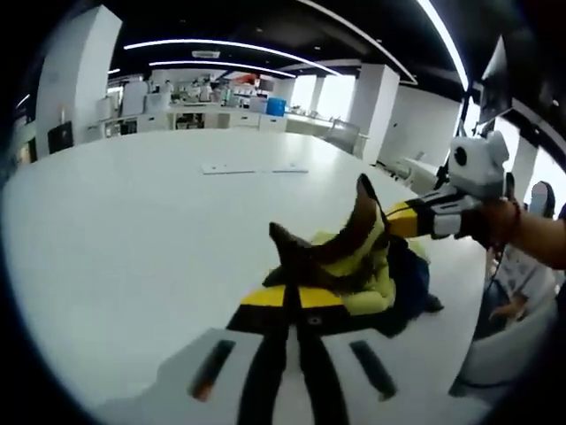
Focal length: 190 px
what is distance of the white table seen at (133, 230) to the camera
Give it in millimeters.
203 mm
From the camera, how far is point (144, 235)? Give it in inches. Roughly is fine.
8 in
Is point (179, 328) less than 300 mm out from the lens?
yep
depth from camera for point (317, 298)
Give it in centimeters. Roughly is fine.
9 cm
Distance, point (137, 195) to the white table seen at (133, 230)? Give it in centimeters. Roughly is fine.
11 cm
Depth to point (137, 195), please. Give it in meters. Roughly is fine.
0.27 m
